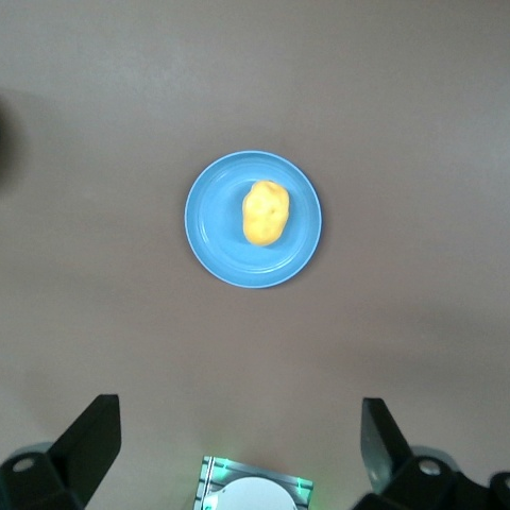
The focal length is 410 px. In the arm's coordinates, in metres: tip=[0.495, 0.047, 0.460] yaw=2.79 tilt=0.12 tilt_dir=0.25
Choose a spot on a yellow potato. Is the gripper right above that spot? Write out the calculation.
Yellow potato: pixel (267, 201)
Spot straight below the gripper: (291, 240)
Gap right in the image ≈ -0.030 m
Gap up in the image ≈ 0.060 m
Image right, in the arm's axes = (cos(yaw), sin(yaw)) = (cos(2.79), sin(2.79)) = (-0.939, 0.344)
Image up, in the arm's axes = (-sin(yaw), cos(yaw)) = (-0.344, -0.939)
Move = gap right * image right + gap up * image up = -0.030 * (-0.939, 0.344) + 0.060 * (-0.344, -0.939) = (0.008, -0.067) m
Target = tip + move = (0.495, 0.047) + (0.008, -0.067) = (0.503, -0.020) m
Distance to move = sqrt(0.008^2 + (-0.067)^2) = 0.067 m
Lined up (within 0.02 m)? 0.067 >= 0.02, so no
